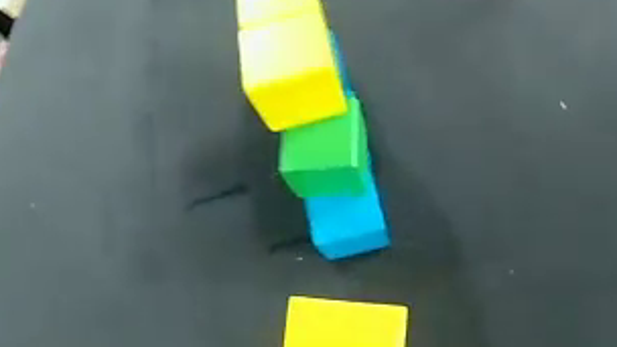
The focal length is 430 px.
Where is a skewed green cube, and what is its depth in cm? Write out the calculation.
Pixel: (321, 155)
Edges: (281, 152), (366, 145)
Span in the image = √((366 - 281)² + (152 - 145)²) = 85 px
Physical span ≈ 3.2 cm
Depth = focal length × physical span / span in the image = 430 × 3.2 / 85 = 16.2 cm
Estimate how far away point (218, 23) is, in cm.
27.6
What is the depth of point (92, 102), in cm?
27.8
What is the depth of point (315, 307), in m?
0.114
